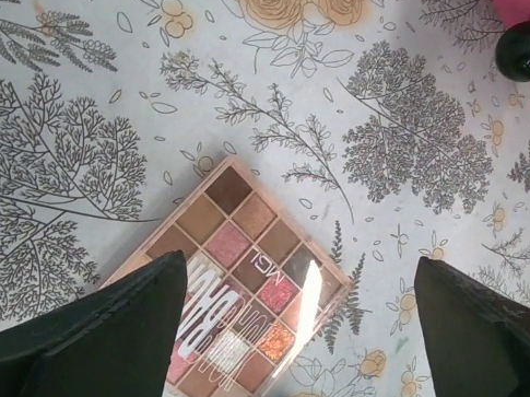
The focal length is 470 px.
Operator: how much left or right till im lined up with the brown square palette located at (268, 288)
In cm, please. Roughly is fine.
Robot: Left: 2 cm.
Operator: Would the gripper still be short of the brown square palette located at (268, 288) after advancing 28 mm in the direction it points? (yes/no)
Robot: Yes.
